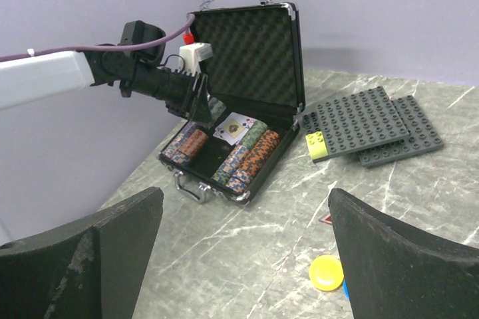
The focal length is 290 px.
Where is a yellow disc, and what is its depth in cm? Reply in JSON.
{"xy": [325, 269], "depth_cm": 41.7}
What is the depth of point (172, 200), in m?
0.642
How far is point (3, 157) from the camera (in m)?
0.602
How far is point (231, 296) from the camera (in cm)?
45.3
